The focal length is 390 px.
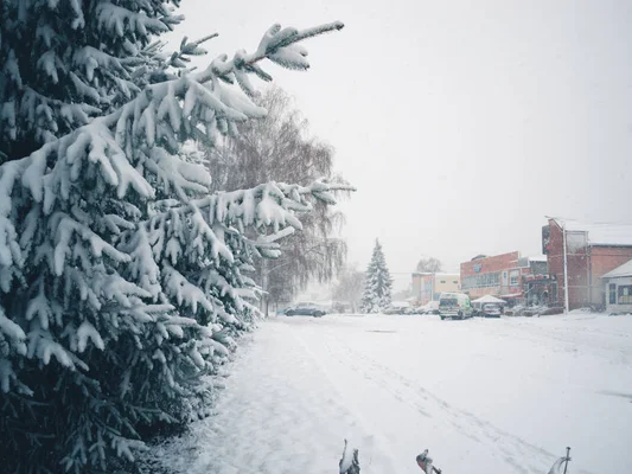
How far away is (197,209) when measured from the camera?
8.63 feet

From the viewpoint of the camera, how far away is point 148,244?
2.51m

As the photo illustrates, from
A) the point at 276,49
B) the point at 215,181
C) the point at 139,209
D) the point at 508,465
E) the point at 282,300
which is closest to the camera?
the point at 276,49

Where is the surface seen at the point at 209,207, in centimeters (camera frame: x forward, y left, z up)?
(273, 75, 20)

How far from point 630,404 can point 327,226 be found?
507 inches

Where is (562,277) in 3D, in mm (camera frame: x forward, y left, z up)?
(34619, -22096, -3661)

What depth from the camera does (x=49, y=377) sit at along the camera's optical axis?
2.56 m

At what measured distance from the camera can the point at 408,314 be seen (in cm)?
4371

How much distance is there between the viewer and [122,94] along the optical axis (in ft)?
9.91

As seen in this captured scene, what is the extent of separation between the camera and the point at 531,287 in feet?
131

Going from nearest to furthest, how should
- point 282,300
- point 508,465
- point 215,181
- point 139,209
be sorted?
1. point 139,209
2. point 508,465
3. point 215,181
4. point 282,300

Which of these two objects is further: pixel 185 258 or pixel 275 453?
pixel 275 453

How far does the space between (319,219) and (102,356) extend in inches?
551

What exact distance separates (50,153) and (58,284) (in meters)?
0.71

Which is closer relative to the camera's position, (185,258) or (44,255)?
(44,255)

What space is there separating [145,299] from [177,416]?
7.42ft

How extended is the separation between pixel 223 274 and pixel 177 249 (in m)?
0.55

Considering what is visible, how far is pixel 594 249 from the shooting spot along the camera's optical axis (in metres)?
34.5

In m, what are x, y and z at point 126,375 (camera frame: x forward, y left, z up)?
(2.67, 1.30, -0.95)

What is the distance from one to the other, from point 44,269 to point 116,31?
154 centimetres

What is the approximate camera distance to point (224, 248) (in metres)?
2.52

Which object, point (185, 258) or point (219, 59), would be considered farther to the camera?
point (185, 258)

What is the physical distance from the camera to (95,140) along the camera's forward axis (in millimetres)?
1892
